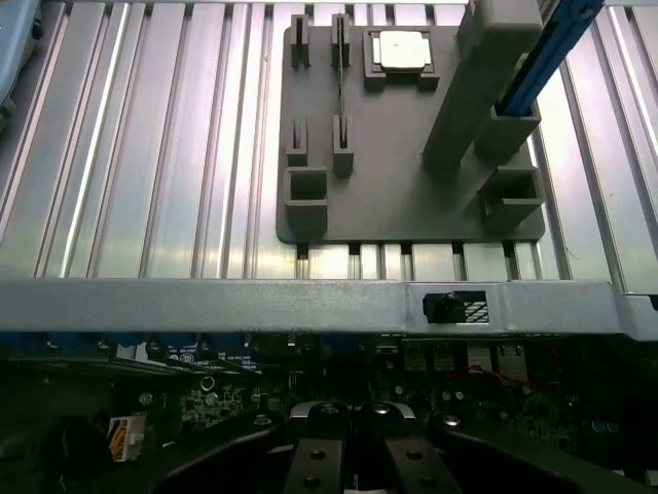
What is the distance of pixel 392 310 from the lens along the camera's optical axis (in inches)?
4.83

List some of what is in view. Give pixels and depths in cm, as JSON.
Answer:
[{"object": "grey holder", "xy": [395, 164], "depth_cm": 33.2}]

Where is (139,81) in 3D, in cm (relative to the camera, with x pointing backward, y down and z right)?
(-36.5, -15.5, -17.2)

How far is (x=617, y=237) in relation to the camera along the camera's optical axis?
12.46 inches

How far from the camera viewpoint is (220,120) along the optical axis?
0.352 metres

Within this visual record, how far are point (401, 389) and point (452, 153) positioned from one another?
180 mm

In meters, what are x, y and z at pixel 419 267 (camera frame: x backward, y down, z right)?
(-0.307, 0.012, 0.069)

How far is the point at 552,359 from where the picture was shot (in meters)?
0.259

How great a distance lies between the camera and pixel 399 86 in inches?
14.13

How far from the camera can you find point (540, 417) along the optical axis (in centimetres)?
25.1

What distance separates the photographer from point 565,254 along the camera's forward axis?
31.0cm

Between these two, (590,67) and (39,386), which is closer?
(39,386)

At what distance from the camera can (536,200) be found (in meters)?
0.277

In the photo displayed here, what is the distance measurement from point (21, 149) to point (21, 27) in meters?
0.104

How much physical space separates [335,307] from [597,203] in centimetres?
30.5

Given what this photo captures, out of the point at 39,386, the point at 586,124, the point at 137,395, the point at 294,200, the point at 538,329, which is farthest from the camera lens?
the point at 586,124

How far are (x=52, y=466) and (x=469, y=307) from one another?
0.203 m
